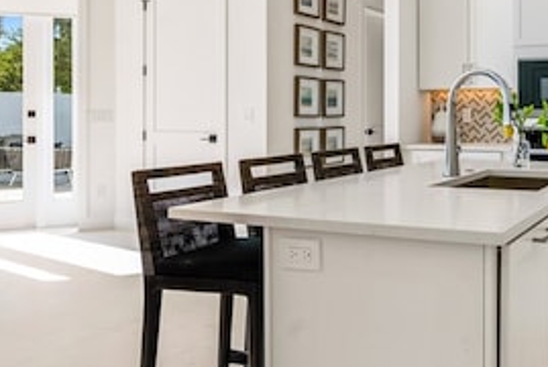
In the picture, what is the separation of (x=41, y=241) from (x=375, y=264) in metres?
5.05

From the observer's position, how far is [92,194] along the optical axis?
21.1 ft

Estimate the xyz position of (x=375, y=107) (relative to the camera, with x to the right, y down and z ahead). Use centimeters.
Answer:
(117, -87, 695)

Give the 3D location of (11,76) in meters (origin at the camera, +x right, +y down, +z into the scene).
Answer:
(-2.41, -1.06, 6.64)

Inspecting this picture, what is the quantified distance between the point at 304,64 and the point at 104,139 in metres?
2.07

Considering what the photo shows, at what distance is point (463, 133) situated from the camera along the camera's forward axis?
5009 millimetres

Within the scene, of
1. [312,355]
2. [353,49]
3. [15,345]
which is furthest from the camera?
[353,49]

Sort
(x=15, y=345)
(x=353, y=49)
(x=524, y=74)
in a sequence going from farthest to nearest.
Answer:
(x=353, y=49) > (x=524, y=74) > (x=15, y=345)

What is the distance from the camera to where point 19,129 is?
6.69 m

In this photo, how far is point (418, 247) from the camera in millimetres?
1452

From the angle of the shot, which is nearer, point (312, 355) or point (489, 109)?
point (312, 355)

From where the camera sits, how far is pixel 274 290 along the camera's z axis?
172 centimetres

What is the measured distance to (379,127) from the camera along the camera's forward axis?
713 centimetres

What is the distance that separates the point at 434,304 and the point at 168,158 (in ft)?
15.6

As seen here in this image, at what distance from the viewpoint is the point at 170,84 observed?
19.4 ft

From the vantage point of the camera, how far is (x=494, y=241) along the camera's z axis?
127 centimetres

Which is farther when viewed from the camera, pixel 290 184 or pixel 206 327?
pixel 206 327

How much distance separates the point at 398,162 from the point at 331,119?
104 inches

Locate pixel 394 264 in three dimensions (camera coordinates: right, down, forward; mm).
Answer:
(294, 193, 1496)

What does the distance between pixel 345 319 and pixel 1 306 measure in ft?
10.4

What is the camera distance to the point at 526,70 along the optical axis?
165 inches

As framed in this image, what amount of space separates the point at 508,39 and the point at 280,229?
3.49 meters

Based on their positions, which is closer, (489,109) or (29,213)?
(489,109)
